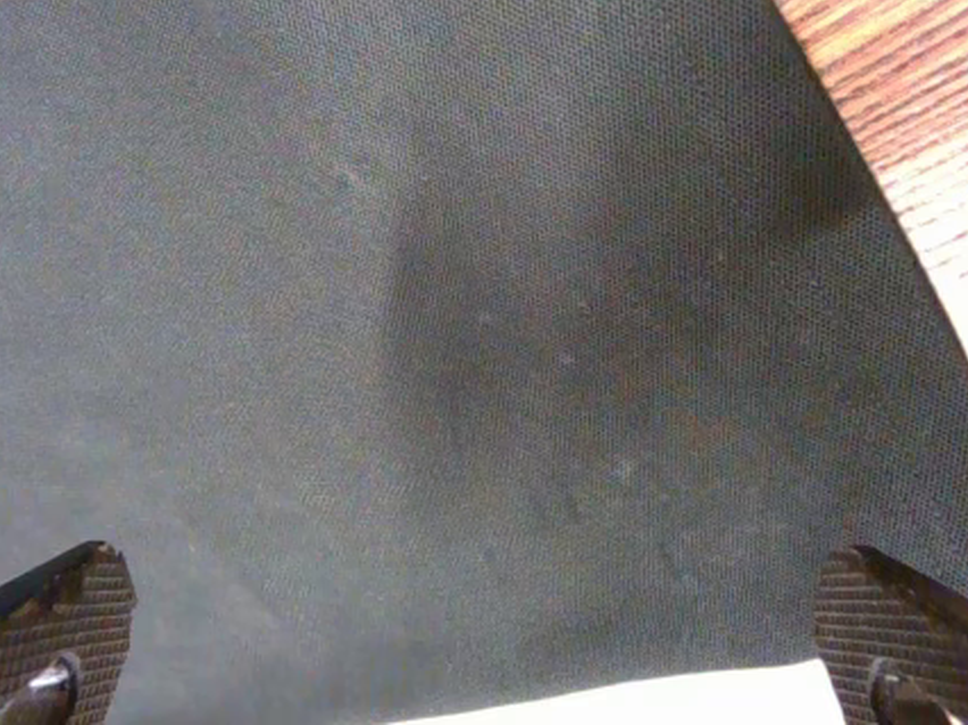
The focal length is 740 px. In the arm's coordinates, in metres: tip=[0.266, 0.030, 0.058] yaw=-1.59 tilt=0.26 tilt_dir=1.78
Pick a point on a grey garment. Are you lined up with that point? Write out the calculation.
Grey garment: pixel (335, 267)
Spot straight below the gripper: (555, 334)
Error right in the picture ≈ -0.049 m
Error up in the picture ≈ 0.008 m
Picture right, in the arm's axes = (cos(yaw), sin(yaw)) = (cos(-1.59), sin(-1.59)) = (-0.019, -1.000)
Picture up, in the arm's axes = (-sin(yaw), cos(yaw)) = (1.000, -0.019)
Move = error right × picture right + error up × picture up = -0.049 × (-0.019, -1.000) + 0.008 × (1.000, -0.019) = (0.009, 0.049) m
Target = tip + move = (0.266, 0.030) + (0.009, 0.049) = (0.275, 0.079) m
Distance to move = √(0.009² + 0.049²) = 0.050 m
Lined up (within 0.02 m)? 0.050 ≥ 0.02, so no
